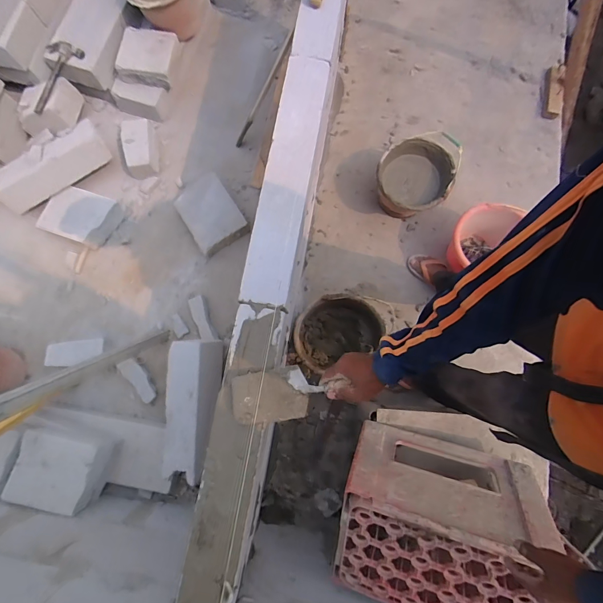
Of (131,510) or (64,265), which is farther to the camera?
(64,265)

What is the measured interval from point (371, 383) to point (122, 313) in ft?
3.683

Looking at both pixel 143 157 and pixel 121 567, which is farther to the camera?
pixel 143 157

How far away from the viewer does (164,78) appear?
1374 mm

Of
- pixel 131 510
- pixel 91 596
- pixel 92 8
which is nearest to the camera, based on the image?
pixel 91 596

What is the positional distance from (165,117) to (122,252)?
0.630m

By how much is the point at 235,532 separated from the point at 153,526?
1.884 ft

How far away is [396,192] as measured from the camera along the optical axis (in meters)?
1.260

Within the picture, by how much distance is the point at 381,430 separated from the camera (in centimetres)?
96.0

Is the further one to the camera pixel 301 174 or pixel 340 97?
pixel 340 97

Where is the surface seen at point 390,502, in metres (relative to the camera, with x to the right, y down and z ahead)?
(0.196, 0.442, 0.744)

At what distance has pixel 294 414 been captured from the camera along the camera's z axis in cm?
64.9

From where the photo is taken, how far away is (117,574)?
2.621 ft

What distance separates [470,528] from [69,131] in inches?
73.31

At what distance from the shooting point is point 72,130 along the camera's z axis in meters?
1.371

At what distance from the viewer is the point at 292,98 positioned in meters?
0.799

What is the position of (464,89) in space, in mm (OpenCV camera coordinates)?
(754, -978, 1562)

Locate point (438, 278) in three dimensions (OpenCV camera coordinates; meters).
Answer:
(0.473, -0.078, 1.167)

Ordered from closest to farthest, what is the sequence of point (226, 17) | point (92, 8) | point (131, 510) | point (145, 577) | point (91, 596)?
point (91, 596), point (145, 577), point (131, 510), point (92, 8), point (226, 17)

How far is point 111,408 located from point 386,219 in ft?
4.318

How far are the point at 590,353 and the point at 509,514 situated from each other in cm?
44.7

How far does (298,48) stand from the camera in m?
0.823

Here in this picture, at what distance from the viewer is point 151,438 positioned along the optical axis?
1.163 metres
